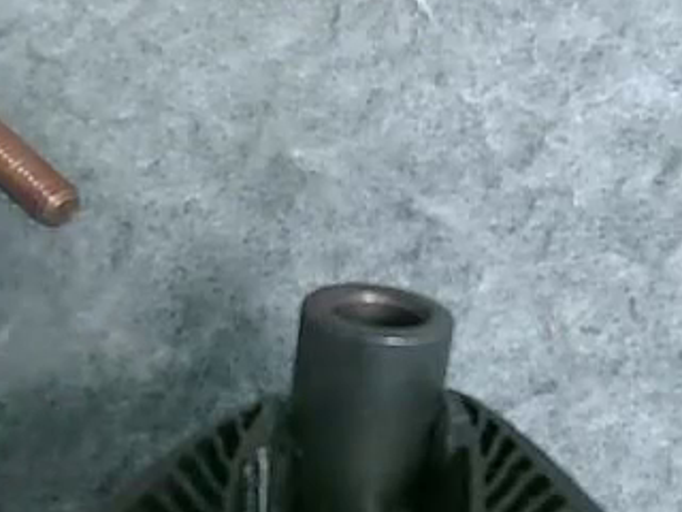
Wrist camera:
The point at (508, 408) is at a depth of 17.2 cm.
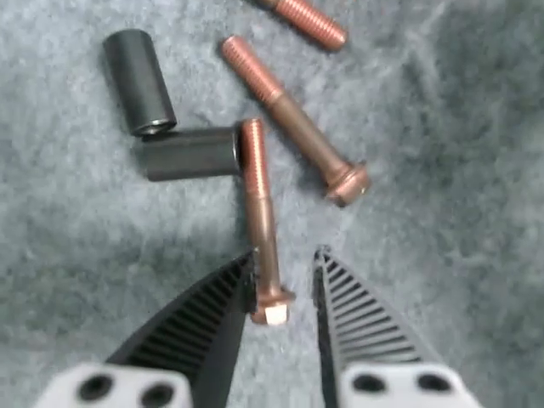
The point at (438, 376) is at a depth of 7.2 cm.
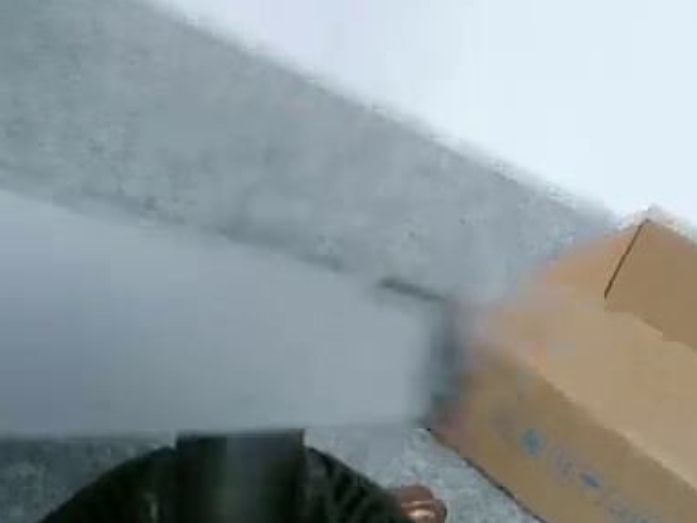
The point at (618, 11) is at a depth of 45.1 cm.
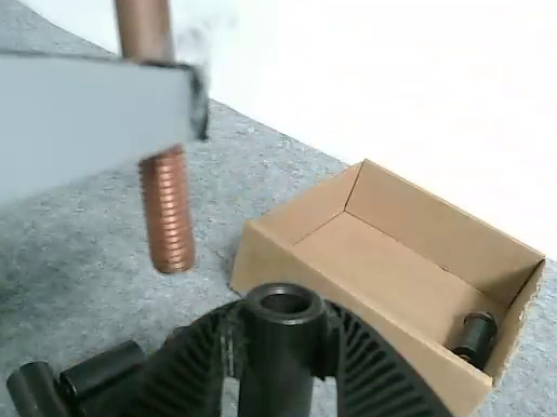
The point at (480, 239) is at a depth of 34.3 cm.
